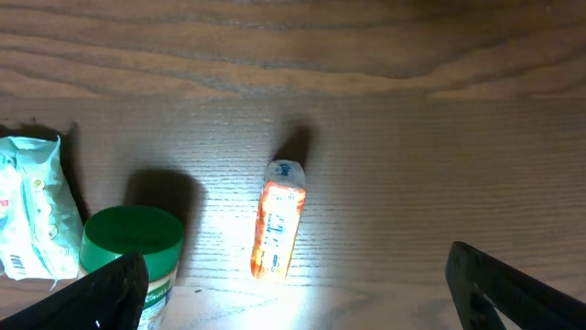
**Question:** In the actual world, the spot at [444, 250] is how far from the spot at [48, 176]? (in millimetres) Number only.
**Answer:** 319

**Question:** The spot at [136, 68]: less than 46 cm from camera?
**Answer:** Yes.

